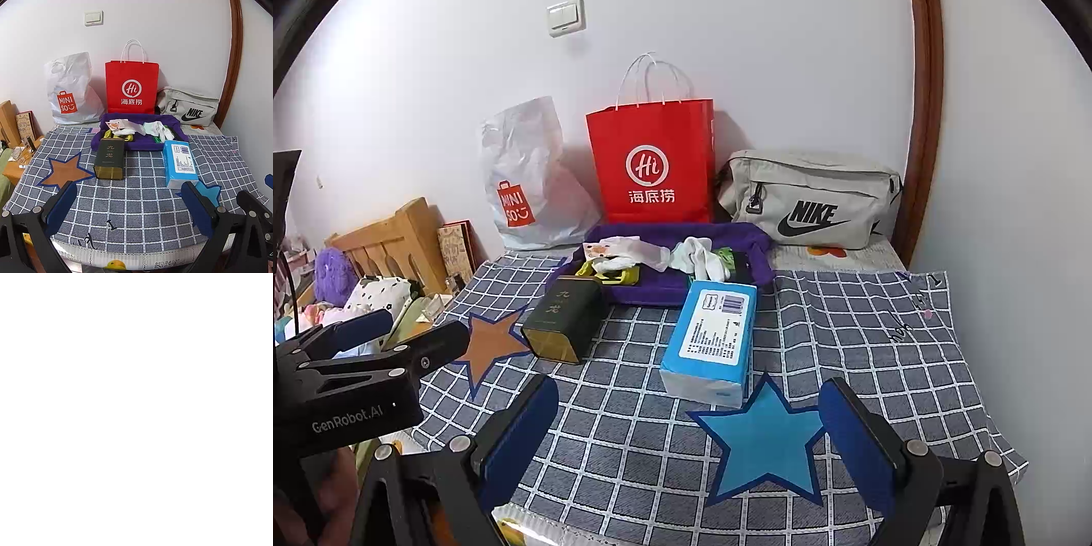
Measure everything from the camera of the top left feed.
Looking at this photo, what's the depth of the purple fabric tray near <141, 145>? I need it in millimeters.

440 mm.

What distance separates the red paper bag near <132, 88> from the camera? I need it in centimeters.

54.0 cm.

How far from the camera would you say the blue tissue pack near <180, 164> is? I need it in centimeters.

34.9 cm.

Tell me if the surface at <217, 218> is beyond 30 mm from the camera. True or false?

True.

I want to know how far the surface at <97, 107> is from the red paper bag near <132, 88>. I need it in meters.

0.179 m.

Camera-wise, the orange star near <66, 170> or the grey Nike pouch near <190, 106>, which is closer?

The orange star.

